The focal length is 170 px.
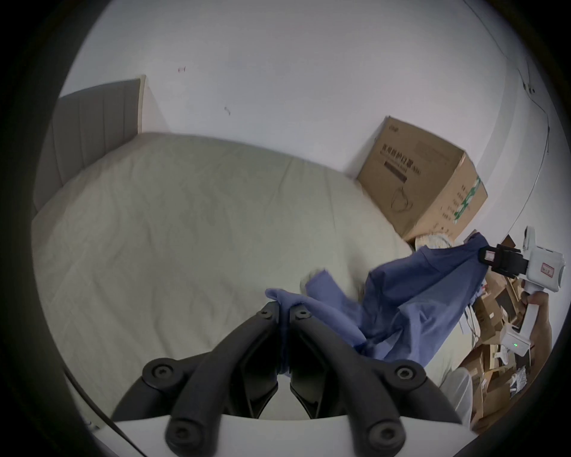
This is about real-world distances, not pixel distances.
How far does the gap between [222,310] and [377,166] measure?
1.076 metres

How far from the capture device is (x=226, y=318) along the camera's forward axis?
0.244 m

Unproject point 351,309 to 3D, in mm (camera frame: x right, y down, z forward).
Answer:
(140, 172, 318)

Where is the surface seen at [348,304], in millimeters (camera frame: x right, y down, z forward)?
(136, 163, 327)

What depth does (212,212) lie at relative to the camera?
0.408m

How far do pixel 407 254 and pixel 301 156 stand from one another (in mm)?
807

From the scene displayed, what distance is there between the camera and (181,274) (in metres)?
0.266

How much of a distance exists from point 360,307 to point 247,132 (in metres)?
0.990

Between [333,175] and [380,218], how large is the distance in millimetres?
378

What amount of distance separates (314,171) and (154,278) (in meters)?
0.848

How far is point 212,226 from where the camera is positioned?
375 millimetres

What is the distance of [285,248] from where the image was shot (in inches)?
15.75

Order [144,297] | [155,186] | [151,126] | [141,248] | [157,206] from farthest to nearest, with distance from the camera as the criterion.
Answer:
[151,126] > [155,186] > [157,206] > [141,248] > [144,297]

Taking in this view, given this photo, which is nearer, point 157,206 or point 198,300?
point 198,300

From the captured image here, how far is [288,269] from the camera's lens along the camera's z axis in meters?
0.359

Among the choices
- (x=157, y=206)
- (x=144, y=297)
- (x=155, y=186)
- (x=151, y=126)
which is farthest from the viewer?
(x=151, y=126)

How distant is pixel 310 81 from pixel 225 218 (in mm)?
870

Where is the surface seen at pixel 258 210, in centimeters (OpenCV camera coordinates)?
(-7.6, -5.1, 47.2)

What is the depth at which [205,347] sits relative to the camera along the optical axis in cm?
19.6

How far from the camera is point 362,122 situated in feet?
2.797

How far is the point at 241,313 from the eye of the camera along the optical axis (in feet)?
0.851

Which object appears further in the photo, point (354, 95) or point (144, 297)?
point (354, 95)

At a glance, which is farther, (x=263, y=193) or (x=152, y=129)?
(x=152, y=129)
